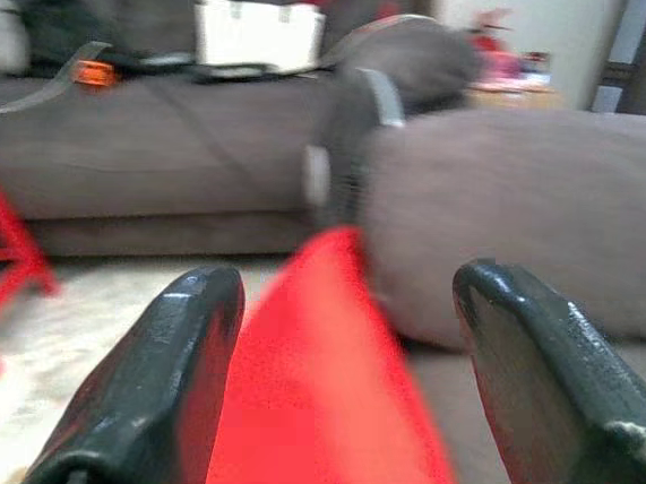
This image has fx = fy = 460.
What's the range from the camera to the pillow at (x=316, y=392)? 33.8 centimetres
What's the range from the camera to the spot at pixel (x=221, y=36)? 112.3 centimetres
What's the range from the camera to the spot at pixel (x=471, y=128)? 43.5 centimetres
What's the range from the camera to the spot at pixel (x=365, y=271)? 45.8 centimetres
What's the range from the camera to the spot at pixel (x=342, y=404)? 31.8 centimetres
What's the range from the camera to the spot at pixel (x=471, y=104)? 90.8 centimetres
